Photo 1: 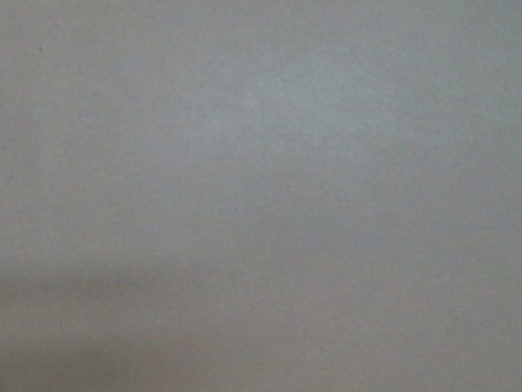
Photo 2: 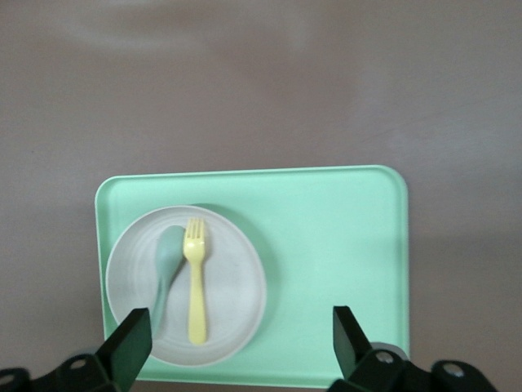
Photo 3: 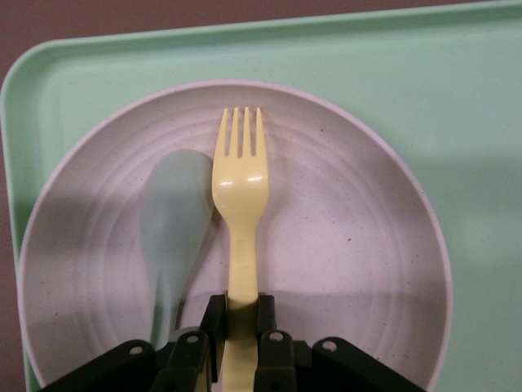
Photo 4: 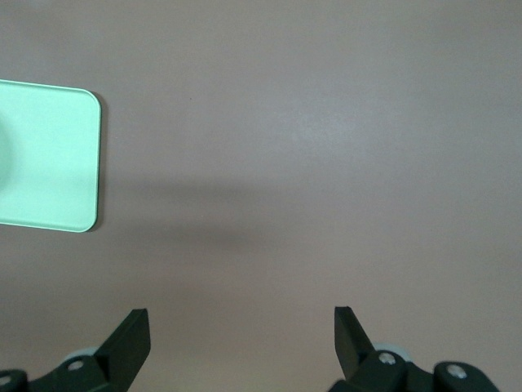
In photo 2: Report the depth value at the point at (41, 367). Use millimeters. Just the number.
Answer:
440
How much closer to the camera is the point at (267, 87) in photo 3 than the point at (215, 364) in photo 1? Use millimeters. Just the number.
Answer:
479
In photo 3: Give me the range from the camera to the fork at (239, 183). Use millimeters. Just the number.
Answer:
139
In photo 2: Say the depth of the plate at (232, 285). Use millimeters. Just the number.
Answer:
386
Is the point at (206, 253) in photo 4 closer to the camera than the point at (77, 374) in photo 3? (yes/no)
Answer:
No.
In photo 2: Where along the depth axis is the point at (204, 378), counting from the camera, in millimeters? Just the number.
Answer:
403
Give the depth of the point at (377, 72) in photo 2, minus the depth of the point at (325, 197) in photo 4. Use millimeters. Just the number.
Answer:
-227
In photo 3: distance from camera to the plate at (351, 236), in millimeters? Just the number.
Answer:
155
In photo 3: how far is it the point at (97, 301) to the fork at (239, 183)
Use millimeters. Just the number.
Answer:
97
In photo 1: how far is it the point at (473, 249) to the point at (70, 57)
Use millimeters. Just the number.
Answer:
419
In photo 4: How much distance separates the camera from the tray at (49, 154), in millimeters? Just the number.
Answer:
585
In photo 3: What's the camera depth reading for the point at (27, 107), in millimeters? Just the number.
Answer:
166
